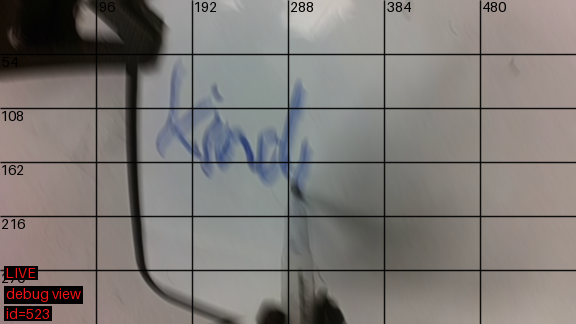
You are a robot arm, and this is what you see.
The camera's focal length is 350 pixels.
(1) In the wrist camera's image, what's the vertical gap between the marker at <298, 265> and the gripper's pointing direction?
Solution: up 1.2 cm
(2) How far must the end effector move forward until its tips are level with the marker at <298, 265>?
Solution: about 1.2 cm
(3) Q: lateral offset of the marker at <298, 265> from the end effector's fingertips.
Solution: left 0.2 cm
